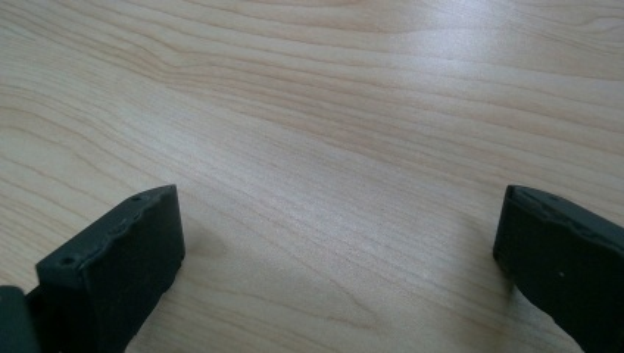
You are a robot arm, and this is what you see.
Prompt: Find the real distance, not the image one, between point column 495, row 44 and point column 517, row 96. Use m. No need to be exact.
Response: 0.03

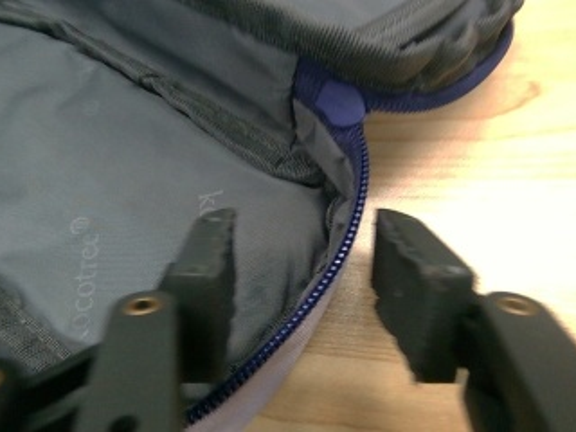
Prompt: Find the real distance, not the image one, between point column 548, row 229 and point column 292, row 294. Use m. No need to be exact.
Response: 0.08

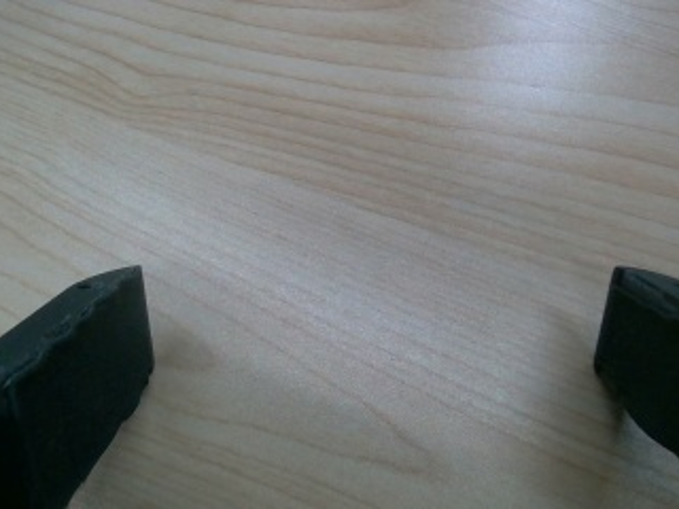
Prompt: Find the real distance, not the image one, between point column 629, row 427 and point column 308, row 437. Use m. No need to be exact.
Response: 0.07

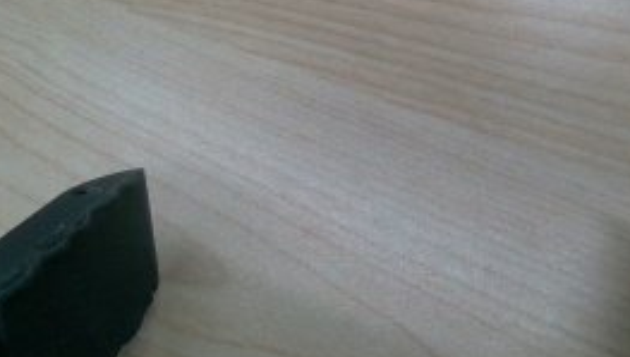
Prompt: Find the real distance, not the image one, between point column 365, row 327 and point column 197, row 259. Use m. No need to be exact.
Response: 0.03

